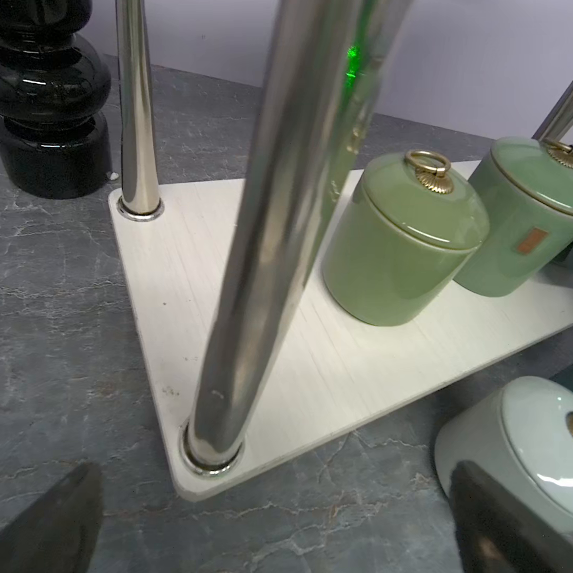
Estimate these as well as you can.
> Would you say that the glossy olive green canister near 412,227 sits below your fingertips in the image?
No.
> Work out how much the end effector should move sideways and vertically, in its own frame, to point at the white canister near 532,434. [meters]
The alignment correction needed for the white canister near 532,434 in the tool frame is 0.140 meters to the right and 0.064 meters down.
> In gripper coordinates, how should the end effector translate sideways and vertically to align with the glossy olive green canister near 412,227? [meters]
In gripper coordinates, pointing the fingers straight at the glossy olive green canister near 412,227 calls for a shift of 0.072 meters to the right and 0.031 meters up.
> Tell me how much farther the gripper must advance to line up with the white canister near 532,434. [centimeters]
7.1 centimeters ahead.
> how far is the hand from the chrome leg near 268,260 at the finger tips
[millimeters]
I'd put it at 62 millimeters.
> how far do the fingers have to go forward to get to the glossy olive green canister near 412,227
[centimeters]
That'd be 10.7 centimeters.
